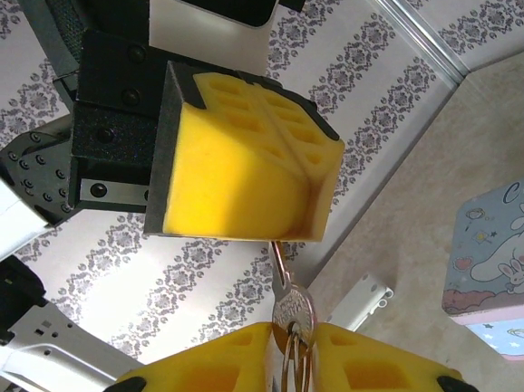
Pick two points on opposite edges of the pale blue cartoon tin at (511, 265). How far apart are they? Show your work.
Real size ≈ 14.7 cm
Edges: (511, 183), (511, 358)
Size in pixels = 358 − 183 = 175 px
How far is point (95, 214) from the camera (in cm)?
67.5
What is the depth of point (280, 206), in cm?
8.5
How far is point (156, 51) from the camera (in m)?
0.128
